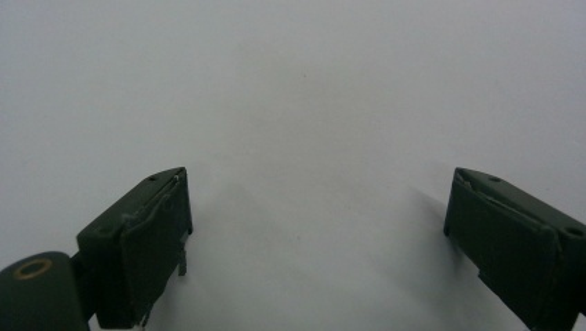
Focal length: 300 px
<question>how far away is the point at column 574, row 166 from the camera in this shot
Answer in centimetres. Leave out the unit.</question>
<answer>11.8</answer>
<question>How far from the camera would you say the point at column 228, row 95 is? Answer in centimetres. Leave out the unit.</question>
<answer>13.0</answer>
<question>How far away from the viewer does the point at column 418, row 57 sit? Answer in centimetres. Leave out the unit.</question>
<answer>14.3</answer>
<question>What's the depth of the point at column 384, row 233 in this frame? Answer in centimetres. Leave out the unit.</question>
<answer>10.6</answer>
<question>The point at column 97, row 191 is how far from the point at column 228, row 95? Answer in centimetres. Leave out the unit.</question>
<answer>6.3</answer>
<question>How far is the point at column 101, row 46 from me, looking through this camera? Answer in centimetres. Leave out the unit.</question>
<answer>14.4</answer>
